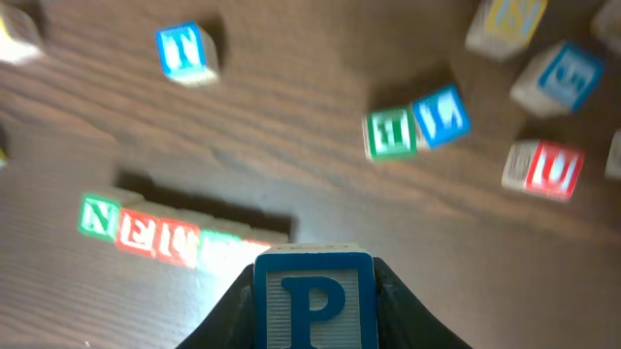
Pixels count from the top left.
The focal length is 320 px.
Please report the distance between the lens and the green-edged cube @ [389, 127]. Answer in a sentence. Answer: From the lens, the green-edged cube @ [389, 127] is about 20.6 cm away.
Give me the width of the green-edged cube @ [389, 127], please. Answer in a sentence. Answer: Side to side, the width of the green-edged cube @ [389, 127] is about 3.2 cm.
